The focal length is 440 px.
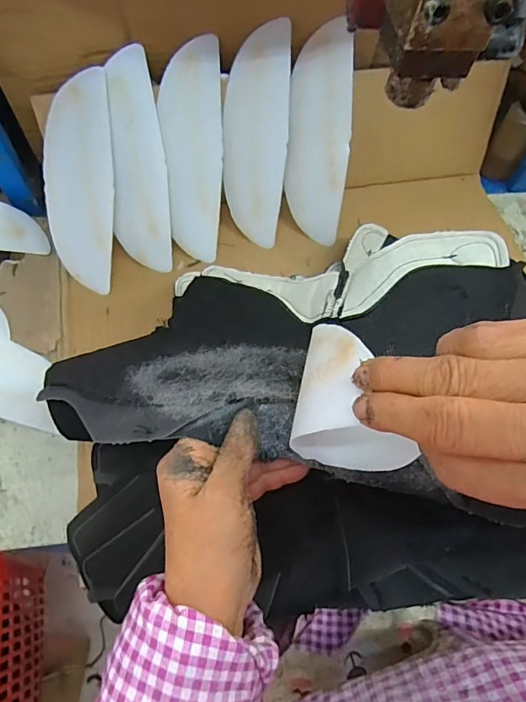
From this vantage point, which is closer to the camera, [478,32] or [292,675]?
[478,32]

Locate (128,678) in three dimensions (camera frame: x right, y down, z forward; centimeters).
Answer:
(-6.6, 16.1, 21.7)

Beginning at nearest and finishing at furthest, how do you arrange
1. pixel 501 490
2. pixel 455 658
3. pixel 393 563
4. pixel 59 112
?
pixel 501 490
pixel 455 658
pixel 393 563
pixel 59 112

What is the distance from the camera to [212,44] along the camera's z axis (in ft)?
1.46

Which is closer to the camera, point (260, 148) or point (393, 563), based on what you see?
point (393, 563)

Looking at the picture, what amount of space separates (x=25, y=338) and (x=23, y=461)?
0.12m

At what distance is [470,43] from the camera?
0.570ft

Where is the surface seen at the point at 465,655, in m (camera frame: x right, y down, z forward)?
(0.110, 0.165, 0.240)

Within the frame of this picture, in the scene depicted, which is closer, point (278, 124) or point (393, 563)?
point (393, 563)

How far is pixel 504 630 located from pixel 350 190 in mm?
494

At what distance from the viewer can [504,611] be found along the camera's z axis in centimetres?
35.9

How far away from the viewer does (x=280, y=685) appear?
33.2cm

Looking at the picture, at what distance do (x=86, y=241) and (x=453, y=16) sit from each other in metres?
0.40

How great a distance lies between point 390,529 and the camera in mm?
306

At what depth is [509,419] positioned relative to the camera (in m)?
0.15

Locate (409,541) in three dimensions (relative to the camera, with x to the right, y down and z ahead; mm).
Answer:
(101, 132, 305)

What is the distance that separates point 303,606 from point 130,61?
516 mm

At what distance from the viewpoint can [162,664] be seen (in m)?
0.21

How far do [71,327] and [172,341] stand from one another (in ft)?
0.63

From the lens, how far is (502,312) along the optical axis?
321mm

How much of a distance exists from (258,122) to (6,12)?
0.792 feet

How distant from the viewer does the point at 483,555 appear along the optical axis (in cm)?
31.0

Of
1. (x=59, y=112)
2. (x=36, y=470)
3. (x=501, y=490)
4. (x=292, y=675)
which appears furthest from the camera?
(x=59, y=112)
